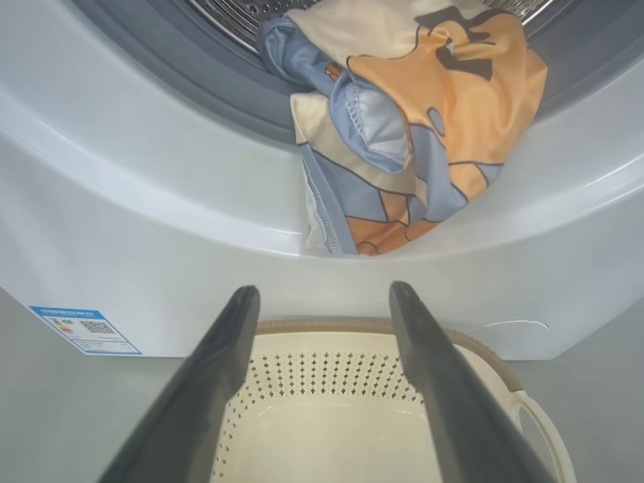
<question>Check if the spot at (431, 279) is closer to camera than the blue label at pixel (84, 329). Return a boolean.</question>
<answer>True</answer>
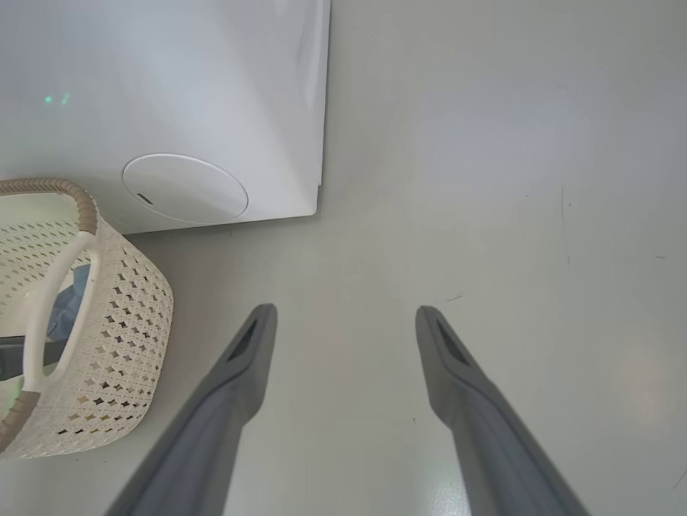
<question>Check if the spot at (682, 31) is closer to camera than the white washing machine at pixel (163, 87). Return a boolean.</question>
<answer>False</answer>
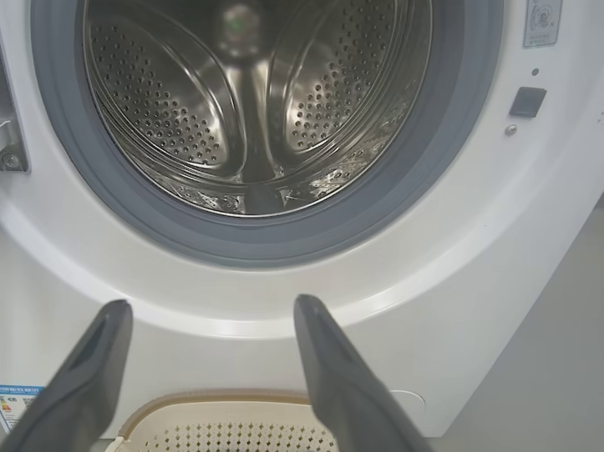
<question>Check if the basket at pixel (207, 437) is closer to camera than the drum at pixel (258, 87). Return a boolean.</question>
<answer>True</answer>
